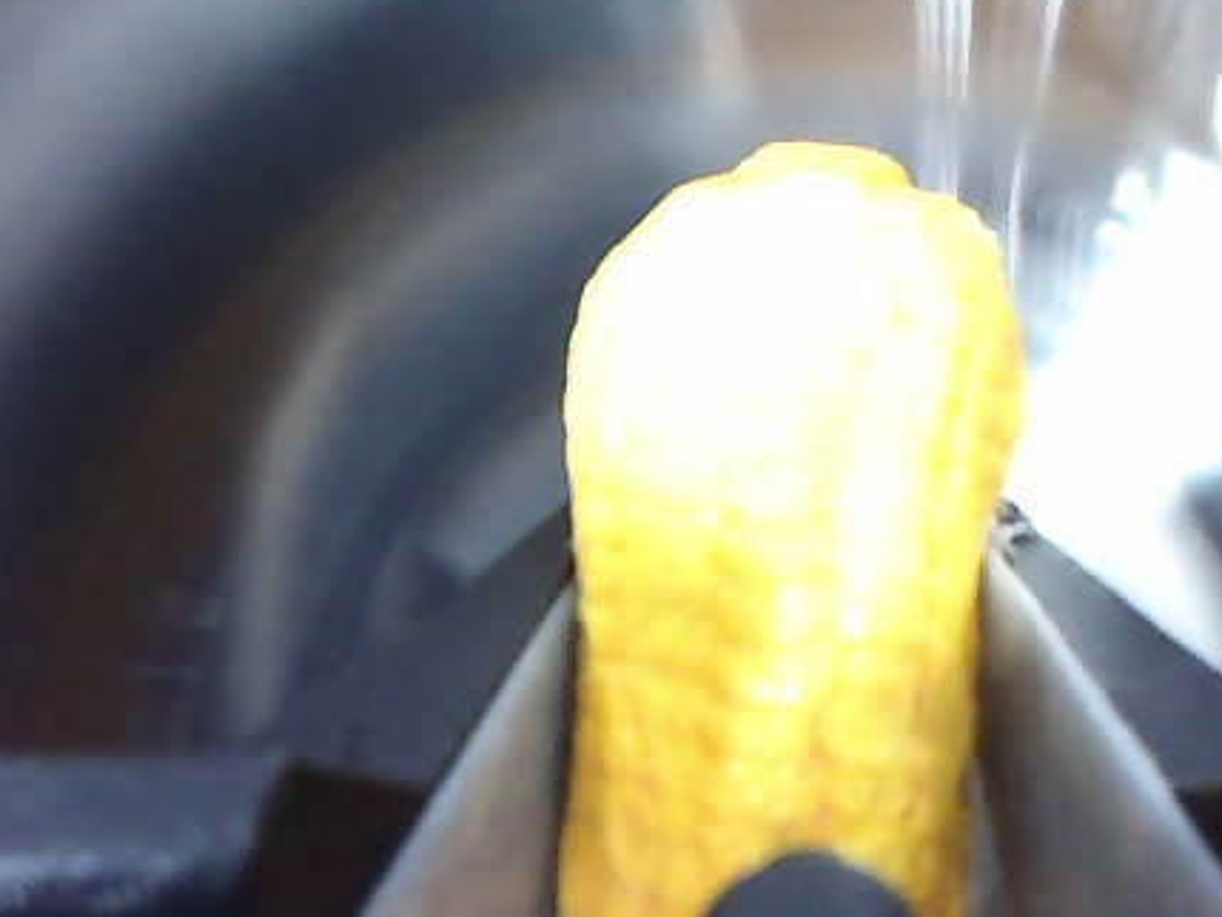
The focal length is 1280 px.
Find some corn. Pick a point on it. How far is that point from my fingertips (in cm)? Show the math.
Where the fingertips would meet: at (784, 522), depth ~ 13.4 cm
Corn: at (793, 536), depth ~ 9.4 cm
Forward = object depth - fingertip depth = 9.4 - 13.4 = -4.0 cm
Right of the fingertips ~ 0.1 cm
Down from the fingertips ~ -0.7 cm
Straight-line distance = sqrt(forward**2 + right**2 + down**2) = sqrt((-4.0)**2 + 0.1**2 + (-0.7)**2) = 4.1 cm
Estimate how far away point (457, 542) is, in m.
0.20
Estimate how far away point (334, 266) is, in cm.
18.5
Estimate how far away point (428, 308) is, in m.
0.19
